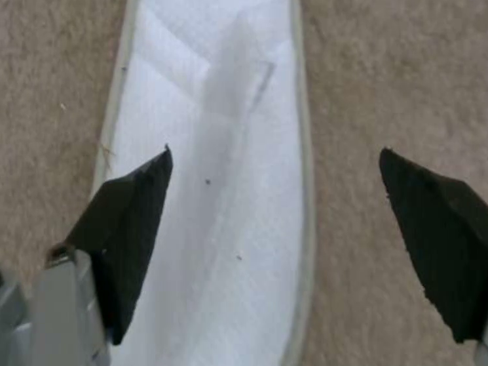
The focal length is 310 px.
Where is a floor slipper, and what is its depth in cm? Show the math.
Location: (217, 151)
Opposite edges: (96, 165), (309, 149)
Apparent size = sqrt((309 - 96)^2 + (165 - 149)^2) = 214 px
Actual size ≈ 11.1 cm
Depth = focal length * actual size / apparent size = 310 * 11.1 / 214 = 16.1 cm
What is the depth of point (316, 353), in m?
0.17
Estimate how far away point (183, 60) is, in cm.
16.5
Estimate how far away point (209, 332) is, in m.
0.16
